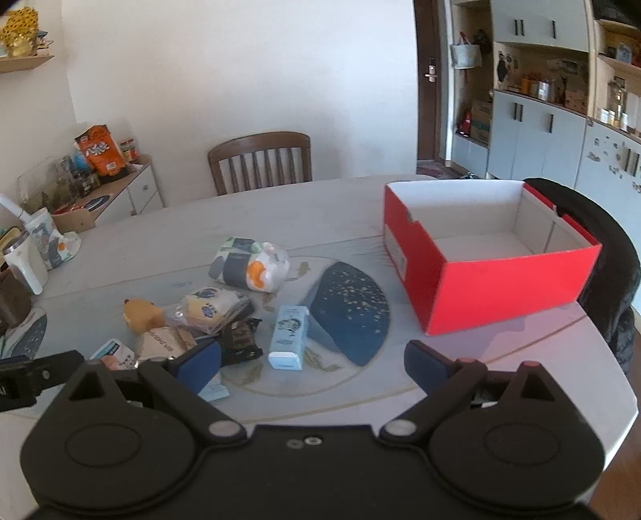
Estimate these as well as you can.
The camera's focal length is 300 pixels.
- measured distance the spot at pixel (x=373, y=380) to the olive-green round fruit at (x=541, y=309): Not in frame.
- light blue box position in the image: (x=289, y=337)
